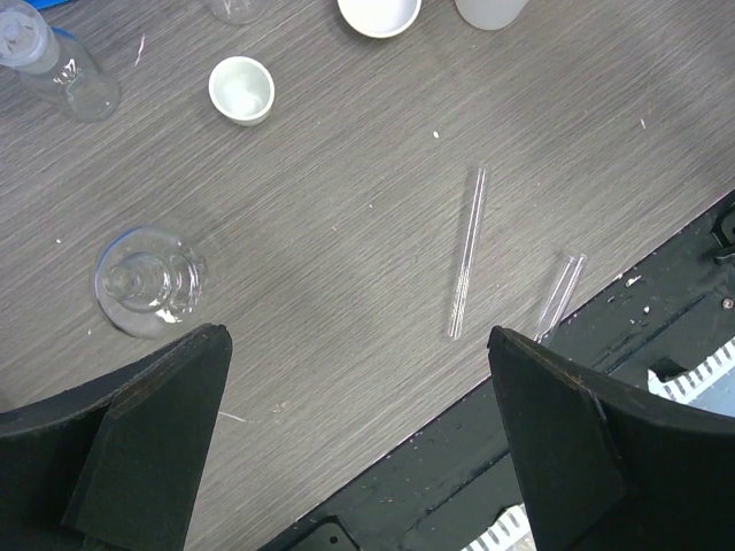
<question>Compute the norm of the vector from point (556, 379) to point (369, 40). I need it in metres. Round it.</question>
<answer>About 0.34 metres.</answer>
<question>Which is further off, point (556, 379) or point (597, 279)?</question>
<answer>Point (597, 279).</answer>
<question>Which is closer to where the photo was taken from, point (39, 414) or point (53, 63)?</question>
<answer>Point (39, 414).</answer>
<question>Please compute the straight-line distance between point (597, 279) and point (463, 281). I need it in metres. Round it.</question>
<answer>About 0.12 metres.</answer>
